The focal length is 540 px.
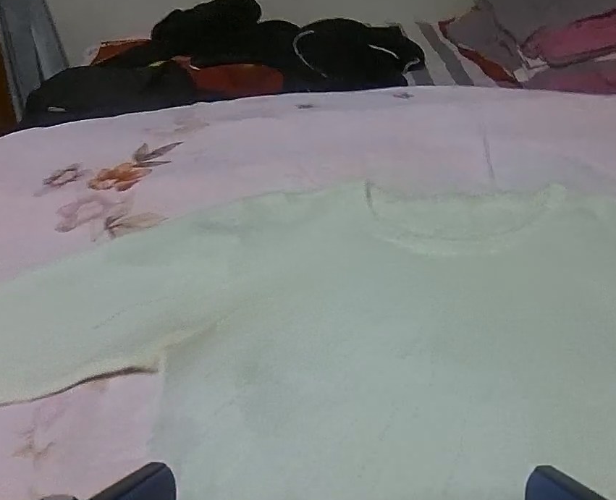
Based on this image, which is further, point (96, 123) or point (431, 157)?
point (96, 123)

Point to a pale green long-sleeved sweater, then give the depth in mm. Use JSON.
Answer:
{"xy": [439, 357], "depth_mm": 280}

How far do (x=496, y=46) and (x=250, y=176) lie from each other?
1.277m

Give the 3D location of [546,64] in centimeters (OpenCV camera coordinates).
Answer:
(60.1, -50.7, 125.5)

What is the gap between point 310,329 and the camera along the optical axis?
304 mm

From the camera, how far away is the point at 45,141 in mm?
565

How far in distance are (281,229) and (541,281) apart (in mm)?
180

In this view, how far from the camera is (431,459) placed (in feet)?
0.759

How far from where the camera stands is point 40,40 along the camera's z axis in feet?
5.662

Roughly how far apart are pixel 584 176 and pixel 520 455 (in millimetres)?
286

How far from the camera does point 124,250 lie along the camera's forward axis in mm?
384

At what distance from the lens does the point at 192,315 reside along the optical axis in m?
0.322

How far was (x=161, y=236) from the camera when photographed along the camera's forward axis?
1.285ft

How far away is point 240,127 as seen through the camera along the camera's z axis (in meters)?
0.518

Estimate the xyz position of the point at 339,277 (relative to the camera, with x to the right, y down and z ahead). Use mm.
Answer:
(20, 17, 336)

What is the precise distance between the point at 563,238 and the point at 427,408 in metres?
0.178

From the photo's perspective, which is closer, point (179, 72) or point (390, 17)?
point (179, 72)

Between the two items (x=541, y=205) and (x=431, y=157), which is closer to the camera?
(x=541, y=205)
